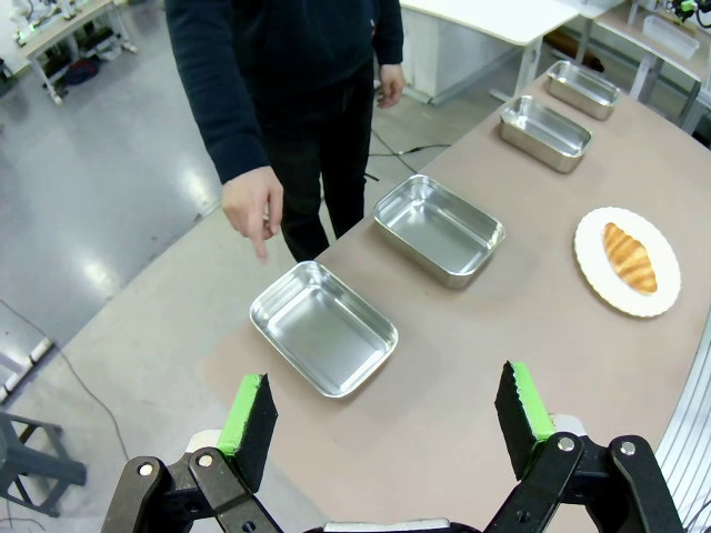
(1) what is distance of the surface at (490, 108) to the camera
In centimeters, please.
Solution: 213.4 centimeters.
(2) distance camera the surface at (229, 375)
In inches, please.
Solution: I'd estimate 21.3 inches.
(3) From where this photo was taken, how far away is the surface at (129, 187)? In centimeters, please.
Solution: I'd say 204.0 centimeters.
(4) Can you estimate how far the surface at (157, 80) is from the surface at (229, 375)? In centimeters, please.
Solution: About 307.5 centimeters.
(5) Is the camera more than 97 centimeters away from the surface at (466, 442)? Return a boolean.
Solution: False
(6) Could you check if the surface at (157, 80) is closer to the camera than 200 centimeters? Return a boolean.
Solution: False
